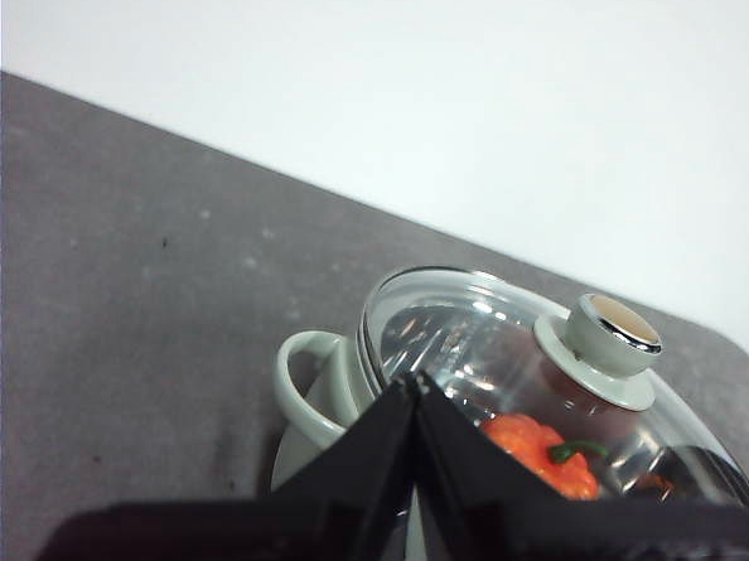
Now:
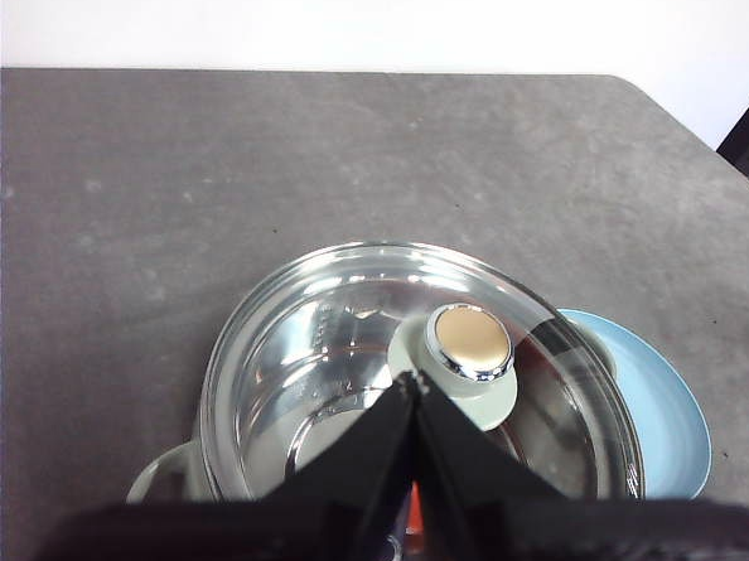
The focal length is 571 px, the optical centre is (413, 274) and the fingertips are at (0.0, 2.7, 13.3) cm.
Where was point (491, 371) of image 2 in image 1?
[639, 342]
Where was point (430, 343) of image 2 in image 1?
[588, 310]
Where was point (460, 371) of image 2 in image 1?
[614, 331]
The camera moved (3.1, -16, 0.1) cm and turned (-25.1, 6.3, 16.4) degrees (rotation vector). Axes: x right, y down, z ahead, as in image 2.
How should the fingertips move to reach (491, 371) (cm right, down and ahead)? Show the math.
Same point in image 1: (639, 342)
Lens distortion: small
Corrected for the turn = (639, 342) rotated by (25.1, -6.3, -16.4) degrees = (555, 29)
Parallax in y = 29 - 371 = -342 px
Pixels from centre = 29 - 274 = -245 px
Depth = (focal length * move down - pixels from centre * move ahead) / parallax = (571 * (-16) - (-245) * 0.1) / (-342) = (-9136 - (-24.5)) / (-342) = -9111.5 / (-342) = 26.6 cm
Right of the camera = (x - centre x) * depth / focal length = (491 - 413) * 26.6 / 571 = 3.6 cm
Down from the camera = (y - centre y) * depth / focal length = (371 - 274) * 26.6 / 571 = 4.5 cm
From the fingertips = (right, down, depth) - fingertips = (3.6, 4.5, 26.6) - (0.0, 2.7, 13.3) = (3.6, 1.8, 13.3) cm
Would the fingertips close on that exact spot? no
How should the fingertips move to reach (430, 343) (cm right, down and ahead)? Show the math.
Same point in image 1: (588, 310)
Lens distortion: small
Corrected for the turn = (588, 310) rotated by (25.1, -6.3, -16.4) degrees = (499, 8)
Parallax in y = 8 - 343 = -335 px
Pixels from centre = 8 - 274 = -266 px
Depth = (focal length * move down - pixels from centre * move ahead) / parallax = (571 * (-16) - (-266) * 0.1) / (-335) = (-9136 - (-26.6)) / (-335) = -9109.4 / (-335) = 27.2 cm
Right of the camera = (x - centre x) * depth / focal length = (430 - 413) * 27.2 / 571 = 0.8 cm
Down from the camera = (y - centre y) * depth / focal length = (343 - 274) * 27.2 / 571 = 3.3 cm
From the fingertips = (right, down, depth) - fingertips = (0.8, 3.3, 27.2) - (0.0, 2.7, 13.3) = (0.8, 0.6, 13.9) cm
Would the fingertips close on that exact spot? no
